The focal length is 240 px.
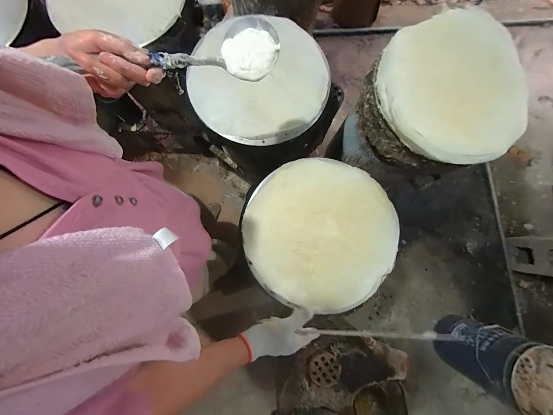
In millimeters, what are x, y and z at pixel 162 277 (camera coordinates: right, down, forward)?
(-119, 73, 248)

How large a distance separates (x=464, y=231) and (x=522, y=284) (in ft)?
1.301

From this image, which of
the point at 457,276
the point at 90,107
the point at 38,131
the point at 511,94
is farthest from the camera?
the point at 457,276

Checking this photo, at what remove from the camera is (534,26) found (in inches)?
62.52

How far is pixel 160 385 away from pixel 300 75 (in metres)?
0.740

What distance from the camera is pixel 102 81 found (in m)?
0.287

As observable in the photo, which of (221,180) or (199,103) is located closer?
(199,103)

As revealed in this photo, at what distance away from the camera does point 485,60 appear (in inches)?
21.68

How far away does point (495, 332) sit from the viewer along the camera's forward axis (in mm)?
1037

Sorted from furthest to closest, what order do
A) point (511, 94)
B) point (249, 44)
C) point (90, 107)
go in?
point (511, 94) > point (249, 44) > point (90, 107)

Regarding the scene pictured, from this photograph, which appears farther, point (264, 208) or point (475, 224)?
point (475, 224)

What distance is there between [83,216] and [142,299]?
0.097 metres

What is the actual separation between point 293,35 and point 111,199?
653mm

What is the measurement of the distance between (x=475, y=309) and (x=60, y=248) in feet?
5.816

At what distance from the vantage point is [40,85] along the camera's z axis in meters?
0.197

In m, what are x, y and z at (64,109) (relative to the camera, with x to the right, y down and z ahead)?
(-0.201, -0.093, 0.225)

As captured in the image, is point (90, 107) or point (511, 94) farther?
point (511, 94)

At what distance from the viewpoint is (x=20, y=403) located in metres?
0.135

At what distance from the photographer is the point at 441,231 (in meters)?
1.400

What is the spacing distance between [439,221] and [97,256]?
1.649 metres

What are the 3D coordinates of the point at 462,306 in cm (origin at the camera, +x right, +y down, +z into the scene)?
(103.2, 55.2, 131.8)

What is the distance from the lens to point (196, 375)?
391mm

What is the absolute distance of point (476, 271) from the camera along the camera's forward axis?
135.8 centimetres
